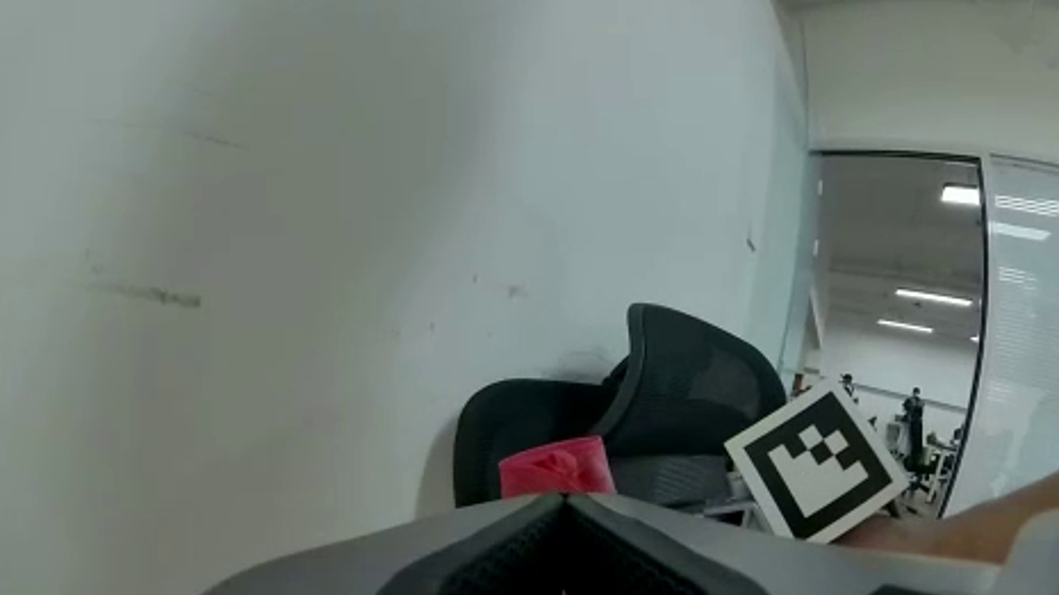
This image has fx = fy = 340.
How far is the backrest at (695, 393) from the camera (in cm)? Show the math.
True size ≈ 16.9 cm
Opposite edges: (678, 455), (715, 328)
Size in pixels = √((715 − 678)² + (455 − 328)²) = 132 px
Distance from the camera = focal length × true size ÷ size in pixels = 340 × 16.9 ÷ 132 = 43.5 cm
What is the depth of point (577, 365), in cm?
41.8
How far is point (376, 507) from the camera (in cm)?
25.8
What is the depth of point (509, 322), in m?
0.34
